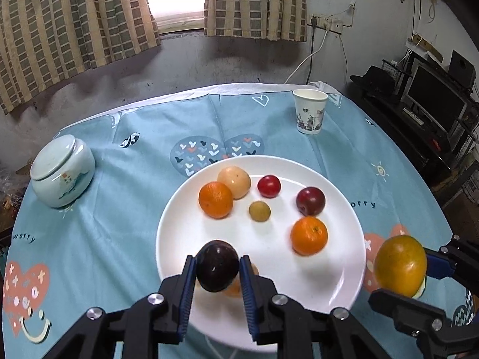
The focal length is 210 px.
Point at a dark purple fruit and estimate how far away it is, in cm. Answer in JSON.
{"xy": [217, 259], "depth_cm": 11.7}
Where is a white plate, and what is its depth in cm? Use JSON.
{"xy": [323, 282], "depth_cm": 20.9}
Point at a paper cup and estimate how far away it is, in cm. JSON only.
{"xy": [310, 101], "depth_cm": 31.0}
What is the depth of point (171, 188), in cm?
30.1
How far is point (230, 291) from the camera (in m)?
0.192
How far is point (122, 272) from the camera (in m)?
0.225
